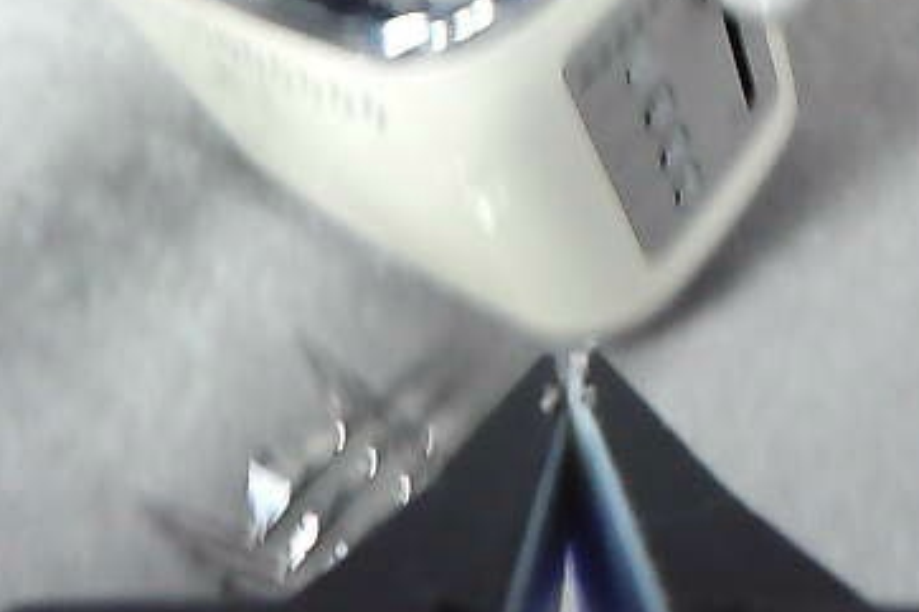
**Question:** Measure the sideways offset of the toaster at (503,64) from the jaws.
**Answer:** Left: 1.8 cm

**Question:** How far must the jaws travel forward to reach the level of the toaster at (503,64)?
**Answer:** About 18.4 cm

